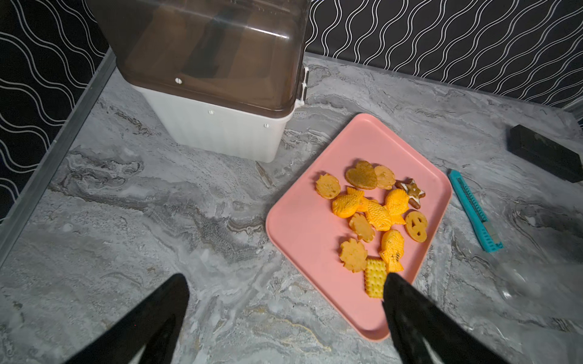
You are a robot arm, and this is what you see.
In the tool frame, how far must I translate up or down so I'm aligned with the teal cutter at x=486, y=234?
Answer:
It's 15.9 centimeters down in the gripper's frame.
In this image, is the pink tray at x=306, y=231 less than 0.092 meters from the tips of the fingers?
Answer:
No.
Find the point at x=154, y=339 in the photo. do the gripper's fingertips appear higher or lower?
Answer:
The gripper's fingertips are higher in the photo.
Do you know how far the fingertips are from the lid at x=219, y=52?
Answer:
Around 17.1 centimeters, I'd say.
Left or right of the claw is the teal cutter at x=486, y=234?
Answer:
Right, judging by the image.
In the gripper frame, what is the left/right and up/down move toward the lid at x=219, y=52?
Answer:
The gripper should go 5.6 centimeters left and 9.5 centimeters up.
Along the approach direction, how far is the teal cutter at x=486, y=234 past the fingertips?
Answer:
20.4 centimeters in the pointing direction.
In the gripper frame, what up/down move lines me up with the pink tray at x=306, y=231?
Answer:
Shift 12.7 centimeters down.
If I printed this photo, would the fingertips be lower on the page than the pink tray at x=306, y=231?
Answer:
Yes.
